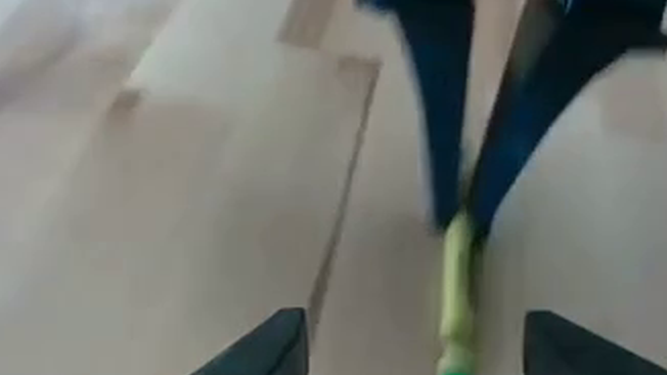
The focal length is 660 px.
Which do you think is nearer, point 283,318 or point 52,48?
point 283,318

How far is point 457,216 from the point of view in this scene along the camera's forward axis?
0.674ft

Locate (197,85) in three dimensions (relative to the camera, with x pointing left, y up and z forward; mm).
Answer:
(49, 37, 246)

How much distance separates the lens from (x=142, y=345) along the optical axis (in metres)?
0.169

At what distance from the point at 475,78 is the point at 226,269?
0.134m

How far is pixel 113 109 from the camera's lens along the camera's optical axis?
0.232 metres

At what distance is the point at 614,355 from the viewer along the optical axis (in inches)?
3.34

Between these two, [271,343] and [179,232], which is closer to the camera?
[271,343]

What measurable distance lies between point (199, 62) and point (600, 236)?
15.7 cm

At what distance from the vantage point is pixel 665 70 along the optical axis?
0.919 ft

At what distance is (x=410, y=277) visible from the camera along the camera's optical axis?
0.629 ft

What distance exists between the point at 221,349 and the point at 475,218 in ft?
0.284

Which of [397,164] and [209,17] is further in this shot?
[209,17]

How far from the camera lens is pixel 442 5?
17.5 centimetres

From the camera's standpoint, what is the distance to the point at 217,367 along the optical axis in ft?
0.267

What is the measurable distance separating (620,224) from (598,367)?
14.6 cm

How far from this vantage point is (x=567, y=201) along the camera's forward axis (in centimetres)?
21.9

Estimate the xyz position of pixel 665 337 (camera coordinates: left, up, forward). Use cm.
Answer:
(-9.5, -4.3, 18.4)

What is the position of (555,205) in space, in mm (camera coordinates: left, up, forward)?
(-74, -6, 217)

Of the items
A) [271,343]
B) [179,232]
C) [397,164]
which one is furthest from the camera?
[397,164]

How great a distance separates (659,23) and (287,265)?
4.72 inches

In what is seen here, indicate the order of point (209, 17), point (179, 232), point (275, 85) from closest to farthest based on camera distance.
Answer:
point (179, 232), point (275, 85), point (209, 17)

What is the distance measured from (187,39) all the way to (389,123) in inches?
3.50
